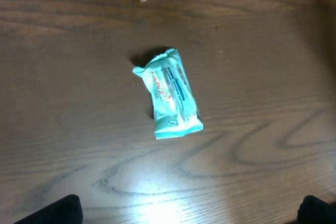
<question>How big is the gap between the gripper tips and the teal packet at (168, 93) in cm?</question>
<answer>22.5</answer>
